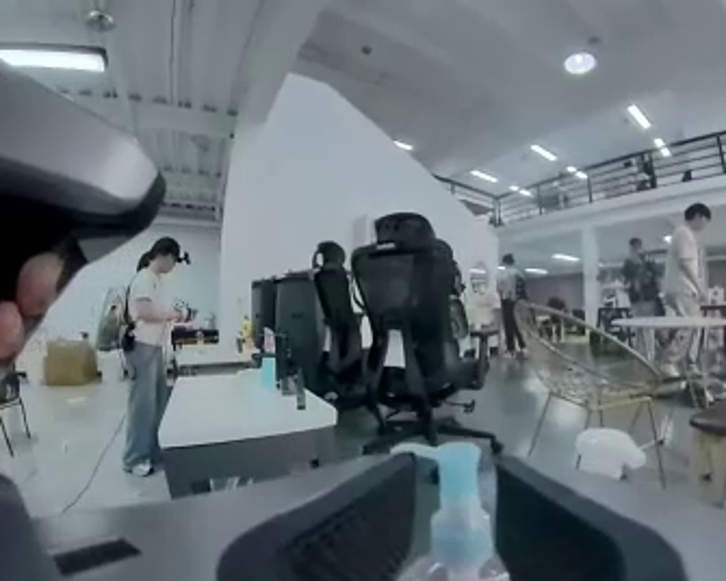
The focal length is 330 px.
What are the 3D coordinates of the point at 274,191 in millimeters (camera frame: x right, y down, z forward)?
(-941, -1005, 3405)

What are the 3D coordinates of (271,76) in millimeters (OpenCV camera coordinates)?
(-710, -1478, 2137)

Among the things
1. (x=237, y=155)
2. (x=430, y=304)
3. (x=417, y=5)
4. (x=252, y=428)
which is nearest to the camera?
(x=252, y=428)

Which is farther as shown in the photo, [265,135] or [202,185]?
[202,185]

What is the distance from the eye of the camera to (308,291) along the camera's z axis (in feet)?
8.063

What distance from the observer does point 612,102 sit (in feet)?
14.899

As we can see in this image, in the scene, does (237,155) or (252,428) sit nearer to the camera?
(252,428)

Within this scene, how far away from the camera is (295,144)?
11.841ft

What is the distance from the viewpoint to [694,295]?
1.793 m

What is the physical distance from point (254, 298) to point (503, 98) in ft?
21.836

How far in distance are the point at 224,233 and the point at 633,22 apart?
666.5 centimetres

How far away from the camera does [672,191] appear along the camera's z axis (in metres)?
3.534

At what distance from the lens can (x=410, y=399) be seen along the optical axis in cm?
132.6

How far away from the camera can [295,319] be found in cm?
254.1

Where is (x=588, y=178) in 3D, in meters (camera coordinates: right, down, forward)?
(4.345, -2.319, 5.221)

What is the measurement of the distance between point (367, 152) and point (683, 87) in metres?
5.732

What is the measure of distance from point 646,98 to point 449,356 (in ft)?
22.502

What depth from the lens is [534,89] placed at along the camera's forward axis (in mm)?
5600

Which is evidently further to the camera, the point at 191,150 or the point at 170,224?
the point at 170,224

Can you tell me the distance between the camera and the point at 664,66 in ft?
11.029

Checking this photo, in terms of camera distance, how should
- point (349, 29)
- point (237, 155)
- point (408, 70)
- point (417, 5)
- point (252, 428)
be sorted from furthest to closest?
point (408, 70)
point (349, 29)
point (417, 5)
point (237, 155)
point (252, 428)

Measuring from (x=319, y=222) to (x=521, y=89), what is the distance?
5517 mm

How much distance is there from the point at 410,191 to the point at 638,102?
5.077m
